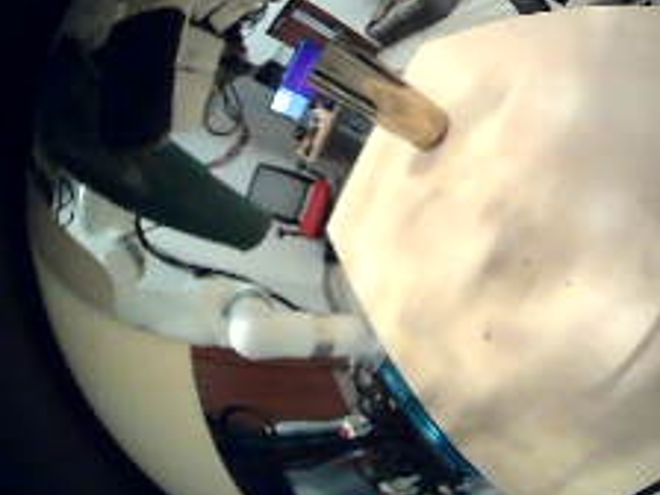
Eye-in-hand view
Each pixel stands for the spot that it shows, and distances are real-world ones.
### distance the spot at pixel (455,16) and the spot at pixel (614,169)
265.2cm

### Tell me the distance from the viewpoint to the spot at pixel (431,95).
41.0cm

### Which is further into the scene, the spot at pixel (416,281) or the spot at pixel (455,16)?
The spot at pixel (455,16)

